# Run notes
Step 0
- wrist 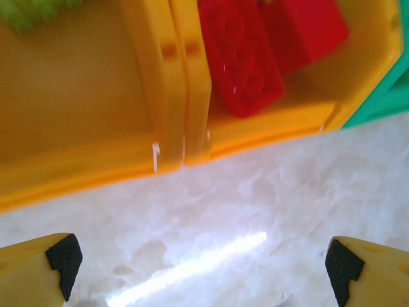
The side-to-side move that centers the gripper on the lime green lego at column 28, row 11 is 9.8 cm left.
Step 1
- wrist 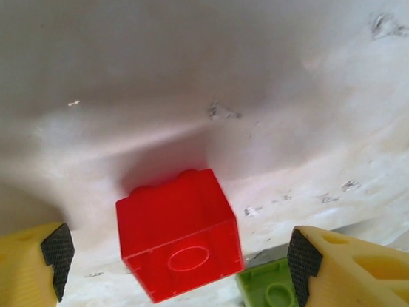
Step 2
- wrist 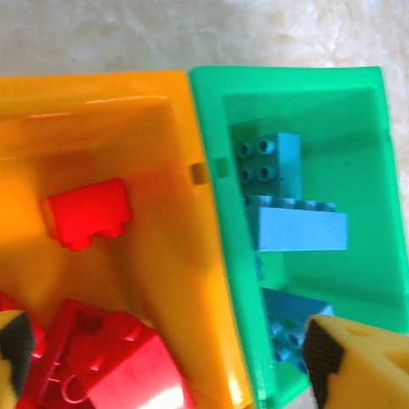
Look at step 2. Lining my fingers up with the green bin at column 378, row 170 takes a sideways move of 11.9 cm right.
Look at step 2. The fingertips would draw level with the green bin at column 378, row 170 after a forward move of 10.8 cm.
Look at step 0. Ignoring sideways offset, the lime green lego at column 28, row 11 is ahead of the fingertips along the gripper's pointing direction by 9.2 cm.
